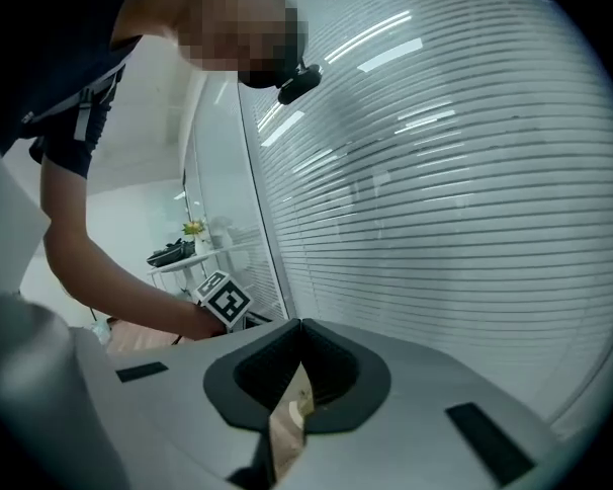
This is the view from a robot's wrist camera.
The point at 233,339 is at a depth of seven centimetres.
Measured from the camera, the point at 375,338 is seven centimetres away.
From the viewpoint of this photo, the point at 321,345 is eight centimetres away.
